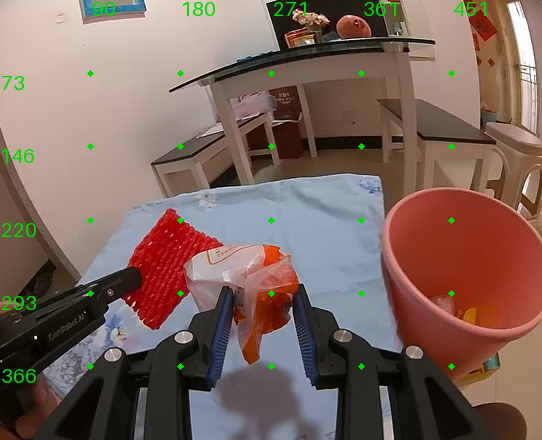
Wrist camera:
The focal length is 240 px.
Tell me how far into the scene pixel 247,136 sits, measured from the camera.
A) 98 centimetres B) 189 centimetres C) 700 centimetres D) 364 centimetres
B) 189 centimetres
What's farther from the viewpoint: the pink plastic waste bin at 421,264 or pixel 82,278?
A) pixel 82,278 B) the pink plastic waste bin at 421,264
A) pixel 82,278
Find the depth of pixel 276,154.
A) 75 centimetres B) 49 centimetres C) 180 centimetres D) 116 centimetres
C) 180 centimetres
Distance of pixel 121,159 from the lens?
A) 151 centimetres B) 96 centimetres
B) 96 centimetres
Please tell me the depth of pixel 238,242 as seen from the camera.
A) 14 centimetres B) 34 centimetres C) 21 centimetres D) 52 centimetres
B) 34 centimetres
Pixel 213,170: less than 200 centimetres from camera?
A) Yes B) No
A) Yes
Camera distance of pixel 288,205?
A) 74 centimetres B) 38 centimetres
B) 38 centimetres
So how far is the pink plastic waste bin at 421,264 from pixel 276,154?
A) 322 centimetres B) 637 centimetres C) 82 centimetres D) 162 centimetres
D) 162 centimetres
